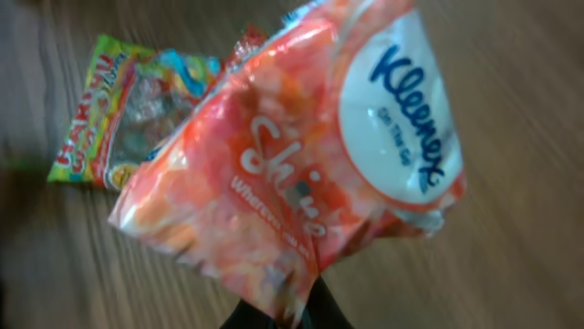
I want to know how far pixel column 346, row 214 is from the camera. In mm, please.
67
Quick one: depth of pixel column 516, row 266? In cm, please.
18.8
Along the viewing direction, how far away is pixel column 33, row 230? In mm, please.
266
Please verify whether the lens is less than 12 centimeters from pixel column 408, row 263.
No
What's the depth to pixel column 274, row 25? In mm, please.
258
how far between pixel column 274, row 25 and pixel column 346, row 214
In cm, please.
23.4
